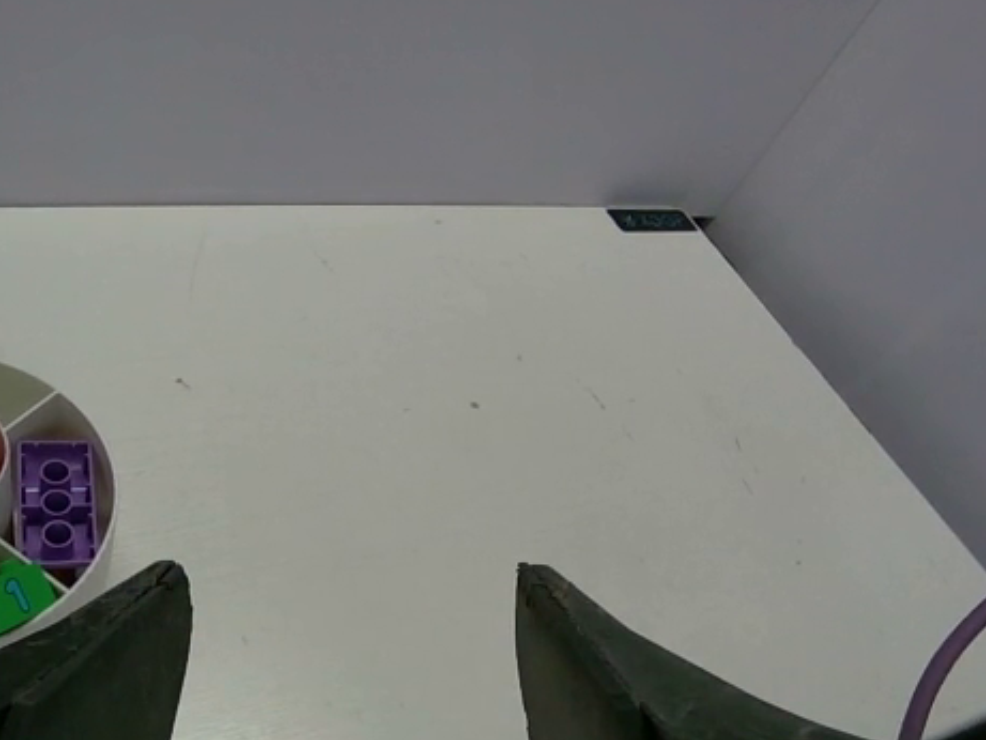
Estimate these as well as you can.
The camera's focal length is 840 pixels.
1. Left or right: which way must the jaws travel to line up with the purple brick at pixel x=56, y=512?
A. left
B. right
A.
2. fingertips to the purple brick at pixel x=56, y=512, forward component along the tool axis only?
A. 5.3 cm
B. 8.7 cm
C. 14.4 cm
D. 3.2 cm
C.
